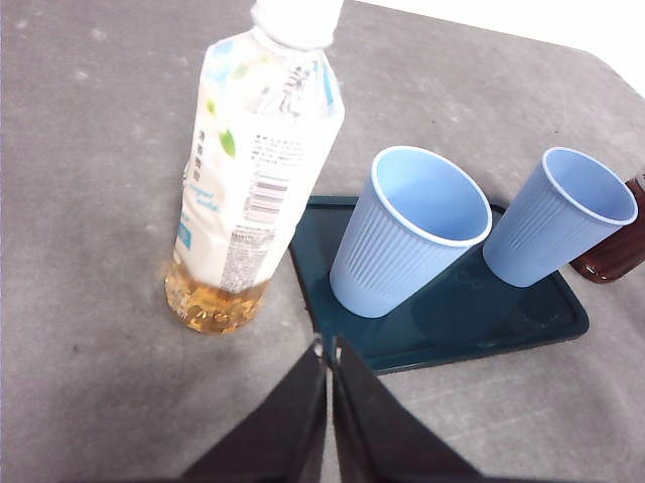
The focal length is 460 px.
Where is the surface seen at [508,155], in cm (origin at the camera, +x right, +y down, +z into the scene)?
(22.5, -11.0, 58.1)

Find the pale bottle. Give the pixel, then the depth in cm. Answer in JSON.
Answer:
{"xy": [253, 171], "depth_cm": 19.7}

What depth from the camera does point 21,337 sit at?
0.258 metres

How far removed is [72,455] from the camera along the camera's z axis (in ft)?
0.760

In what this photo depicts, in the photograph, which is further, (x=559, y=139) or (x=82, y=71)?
(x=559, y=139)

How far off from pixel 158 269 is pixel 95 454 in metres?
0.120

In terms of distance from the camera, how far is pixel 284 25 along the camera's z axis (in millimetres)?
171

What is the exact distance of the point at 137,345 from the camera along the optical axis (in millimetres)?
277

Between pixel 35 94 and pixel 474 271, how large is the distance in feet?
1.318

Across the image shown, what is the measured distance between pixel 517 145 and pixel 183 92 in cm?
42.1

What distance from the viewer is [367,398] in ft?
0.290

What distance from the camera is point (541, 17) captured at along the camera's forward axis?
0.886m

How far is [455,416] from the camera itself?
321 millimetres

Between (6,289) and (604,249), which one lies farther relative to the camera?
(604,249)

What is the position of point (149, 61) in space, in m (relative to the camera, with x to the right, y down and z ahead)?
(-0.178, -0.178, 0.453)

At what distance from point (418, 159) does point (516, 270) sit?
0.161 meters

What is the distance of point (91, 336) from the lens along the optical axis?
0.271 meters

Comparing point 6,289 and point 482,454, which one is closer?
point 6,289
